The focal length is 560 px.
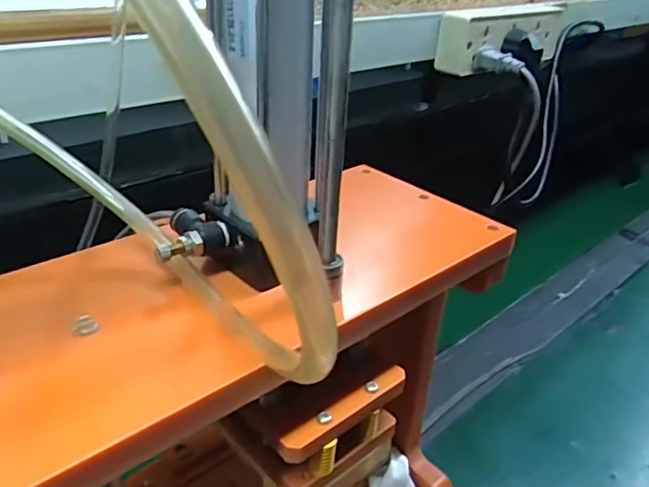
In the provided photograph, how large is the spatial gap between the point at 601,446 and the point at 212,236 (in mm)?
599

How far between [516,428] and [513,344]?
23.0cm

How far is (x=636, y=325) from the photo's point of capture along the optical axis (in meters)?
0.88

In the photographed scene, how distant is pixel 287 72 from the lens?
0.22 metres

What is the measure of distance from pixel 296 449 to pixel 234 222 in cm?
10.1

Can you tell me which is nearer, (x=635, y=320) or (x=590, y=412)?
(x=590, y=412)

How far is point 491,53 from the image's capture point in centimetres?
49.6

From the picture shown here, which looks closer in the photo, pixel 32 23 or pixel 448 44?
pixel 32 23

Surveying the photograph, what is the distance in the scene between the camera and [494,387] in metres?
0.71

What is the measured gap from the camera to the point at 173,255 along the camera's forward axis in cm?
24.5

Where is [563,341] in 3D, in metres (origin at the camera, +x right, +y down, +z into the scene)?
(0.334, 0.136, 0.795)

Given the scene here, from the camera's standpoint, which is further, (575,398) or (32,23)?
(575,398)

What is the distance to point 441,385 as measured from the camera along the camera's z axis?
0.74m

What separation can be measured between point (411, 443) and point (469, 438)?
0.25 m

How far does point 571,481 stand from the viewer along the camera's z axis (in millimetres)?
619

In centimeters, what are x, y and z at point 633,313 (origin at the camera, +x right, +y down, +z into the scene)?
(48.7, 11.0, 89.8)

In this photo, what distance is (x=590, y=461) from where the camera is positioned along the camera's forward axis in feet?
2.11

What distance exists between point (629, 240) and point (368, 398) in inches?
39.96

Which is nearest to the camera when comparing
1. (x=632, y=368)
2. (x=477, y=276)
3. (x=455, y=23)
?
(x=477, y=276)

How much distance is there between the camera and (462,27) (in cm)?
47.1

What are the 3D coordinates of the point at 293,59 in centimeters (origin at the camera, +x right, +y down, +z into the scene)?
(-1.2, -7.1, 21.6)

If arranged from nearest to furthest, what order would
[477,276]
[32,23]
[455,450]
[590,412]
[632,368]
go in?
1. [32,23]
2. [477,276]
3. [455,450]
4. [590,412]
5. [632,368]

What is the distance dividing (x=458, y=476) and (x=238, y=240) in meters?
0.48
